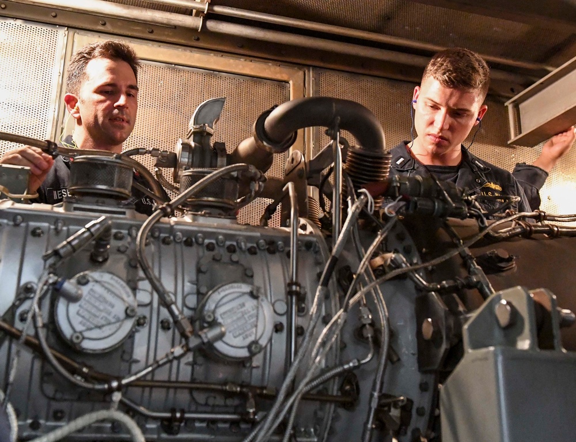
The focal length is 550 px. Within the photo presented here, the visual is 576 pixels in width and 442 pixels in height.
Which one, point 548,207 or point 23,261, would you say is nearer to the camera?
point 23,261

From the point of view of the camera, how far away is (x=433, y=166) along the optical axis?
254 centimetres

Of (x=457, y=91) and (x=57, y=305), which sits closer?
(x=57, y=305)

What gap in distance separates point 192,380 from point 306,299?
29 centimetres

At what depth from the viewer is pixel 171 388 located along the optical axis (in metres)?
1.07

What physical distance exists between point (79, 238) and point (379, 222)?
664 millimetres

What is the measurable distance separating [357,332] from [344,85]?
2.19 metres

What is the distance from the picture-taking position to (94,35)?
2.82 meters

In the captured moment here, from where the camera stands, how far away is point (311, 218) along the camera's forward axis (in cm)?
150

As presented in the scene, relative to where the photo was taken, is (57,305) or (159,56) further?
(159,56)

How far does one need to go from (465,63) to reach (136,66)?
152 centimetres

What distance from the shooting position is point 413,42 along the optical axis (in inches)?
121

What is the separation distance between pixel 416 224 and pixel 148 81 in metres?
1.94

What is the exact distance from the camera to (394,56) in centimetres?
314

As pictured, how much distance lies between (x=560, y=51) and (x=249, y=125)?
187 cm

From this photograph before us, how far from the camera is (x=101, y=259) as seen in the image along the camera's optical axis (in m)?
1.11

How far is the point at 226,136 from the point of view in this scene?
9.62 feet

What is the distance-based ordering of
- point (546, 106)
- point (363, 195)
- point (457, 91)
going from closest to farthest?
point (363, 195)
point (457, 91)
point (546, 106)

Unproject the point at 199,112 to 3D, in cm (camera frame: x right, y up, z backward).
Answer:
(-22, 28, -140)

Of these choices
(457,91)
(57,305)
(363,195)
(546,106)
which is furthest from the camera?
(546,106)

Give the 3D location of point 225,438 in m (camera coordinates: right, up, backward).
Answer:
(-0.12, -0.43, -1.10)

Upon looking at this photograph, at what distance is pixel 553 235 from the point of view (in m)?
1.44

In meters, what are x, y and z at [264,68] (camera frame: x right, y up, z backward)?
(-0.13, 0.84, -3.04)
